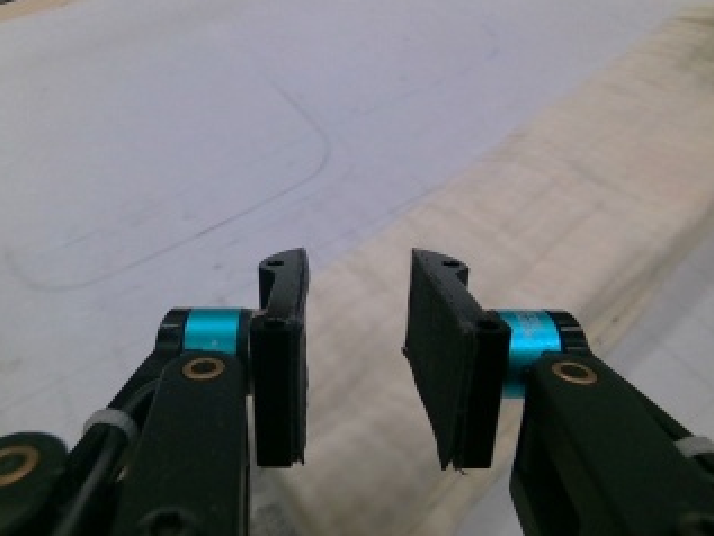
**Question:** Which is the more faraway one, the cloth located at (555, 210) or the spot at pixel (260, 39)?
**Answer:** The spot at pixel (260, 39)

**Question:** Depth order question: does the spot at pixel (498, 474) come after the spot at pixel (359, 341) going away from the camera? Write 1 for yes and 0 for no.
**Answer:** 0

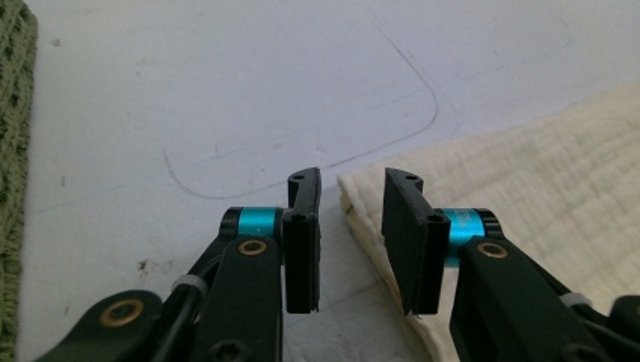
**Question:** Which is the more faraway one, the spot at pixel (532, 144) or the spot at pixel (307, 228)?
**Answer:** The spot at pixel (532, 144)

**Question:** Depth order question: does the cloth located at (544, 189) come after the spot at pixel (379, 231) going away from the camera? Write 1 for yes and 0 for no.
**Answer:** 1

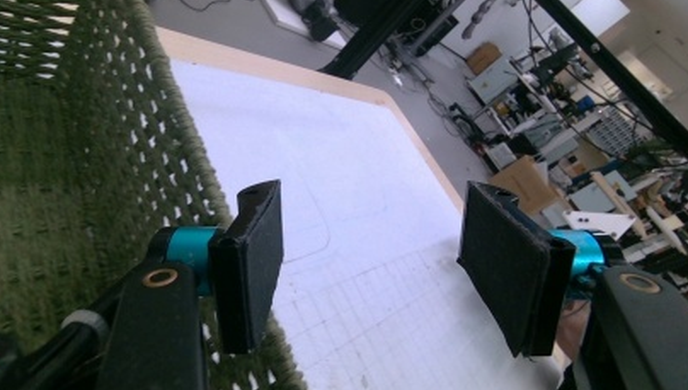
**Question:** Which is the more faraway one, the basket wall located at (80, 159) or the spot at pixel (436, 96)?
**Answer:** The spot at pixel (436, 96)

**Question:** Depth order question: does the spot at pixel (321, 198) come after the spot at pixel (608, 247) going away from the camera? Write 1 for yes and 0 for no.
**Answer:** 1

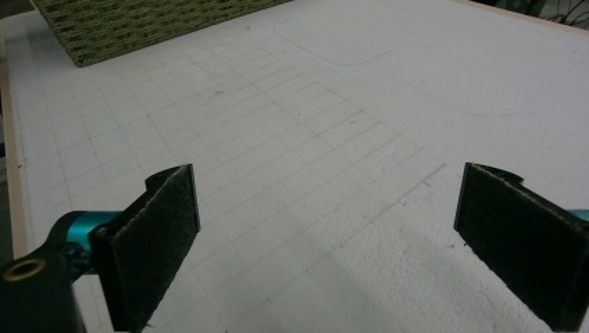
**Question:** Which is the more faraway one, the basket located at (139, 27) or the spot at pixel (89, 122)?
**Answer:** The basket located at (139, 27)

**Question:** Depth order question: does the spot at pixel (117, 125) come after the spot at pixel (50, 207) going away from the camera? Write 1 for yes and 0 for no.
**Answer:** 1

